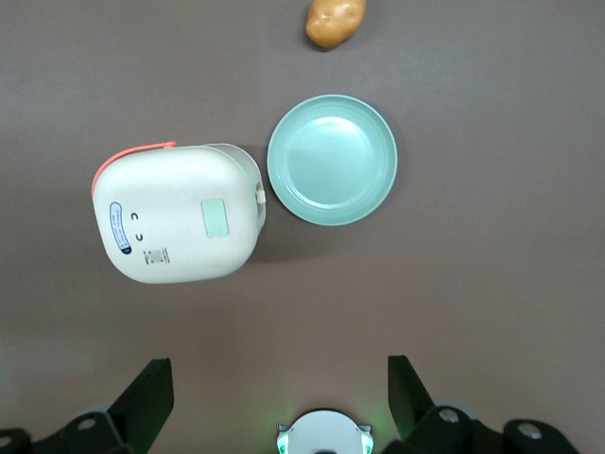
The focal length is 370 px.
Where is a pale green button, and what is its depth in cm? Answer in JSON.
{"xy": [213, 207], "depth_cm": 41.5}
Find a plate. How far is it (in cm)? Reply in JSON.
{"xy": [333, 148], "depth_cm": 57.1}
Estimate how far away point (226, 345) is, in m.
0.674
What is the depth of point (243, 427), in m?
0.720
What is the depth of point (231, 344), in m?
0.673
